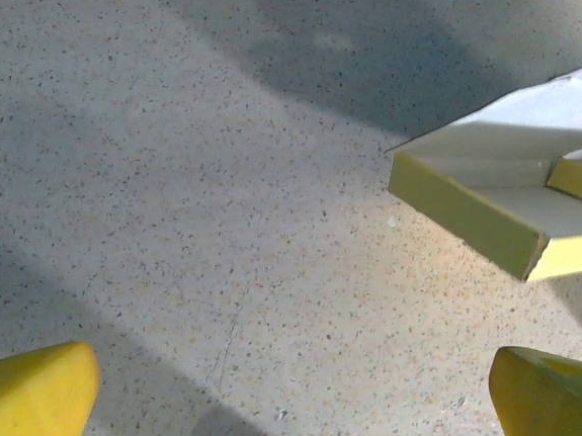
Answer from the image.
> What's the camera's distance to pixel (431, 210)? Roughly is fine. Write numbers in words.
twenty-six centimetres
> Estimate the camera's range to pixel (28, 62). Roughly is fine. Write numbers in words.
thirty-three centimetres
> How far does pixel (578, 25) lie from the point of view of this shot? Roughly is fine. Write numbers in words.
forty-six centimetres
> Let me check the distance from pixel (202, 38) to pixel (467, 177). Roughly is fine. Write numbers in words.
twenty-seven centimetres
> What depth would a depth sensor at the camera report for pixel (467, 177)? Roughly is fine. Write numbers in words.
thirty-five centimetres
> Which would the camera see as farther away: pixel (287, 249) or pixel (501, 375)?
pixel (287, 249)
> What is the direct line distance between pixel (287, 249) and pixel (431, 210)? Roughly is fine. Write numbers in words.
twelve centimetres
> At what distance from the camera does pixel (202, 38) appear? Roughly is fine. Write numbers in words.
thirty-seven centimetres
